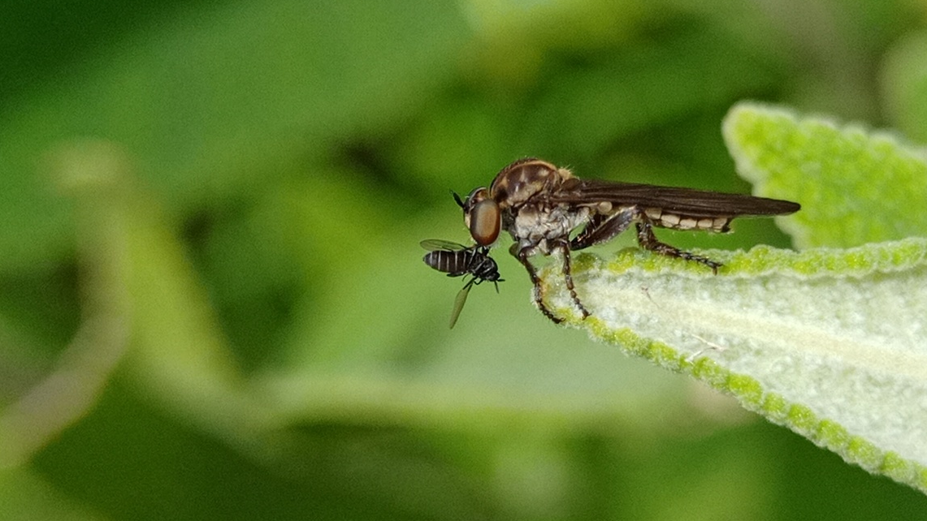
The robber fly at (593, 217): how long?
1.5 cm, roughly.
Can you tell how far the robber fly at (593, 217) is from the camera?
About 8.7 cm.
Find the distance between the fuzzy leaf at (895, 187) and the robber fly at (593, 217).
That's roughly 2.0 cm.
